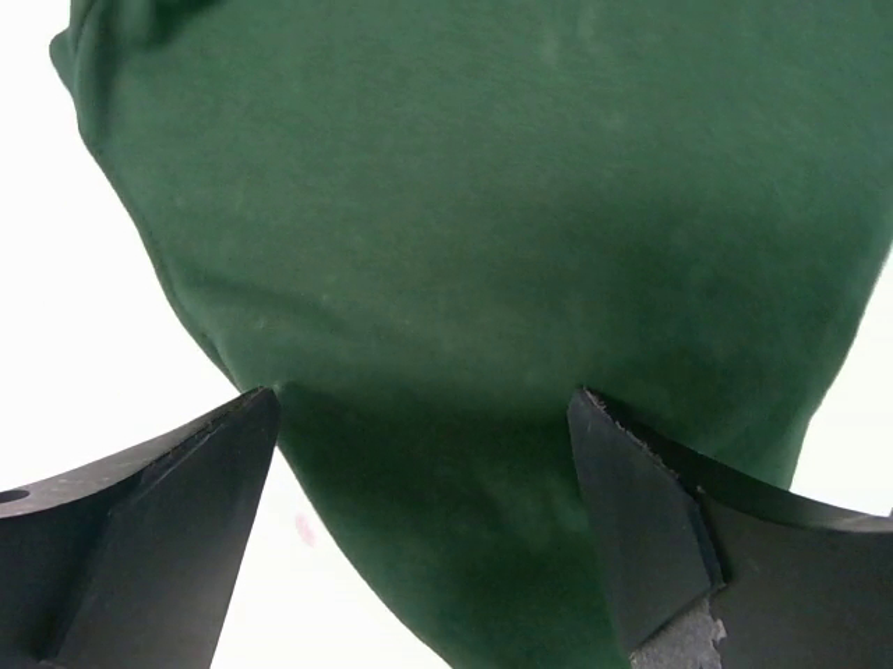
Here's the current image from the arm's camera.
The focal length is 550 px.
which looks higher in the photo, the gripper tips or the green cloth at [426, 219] The green cloth at [426, 219]
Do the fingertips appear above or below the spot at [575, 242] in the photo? Below
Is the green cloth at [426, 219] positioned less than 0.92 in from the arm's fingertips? No
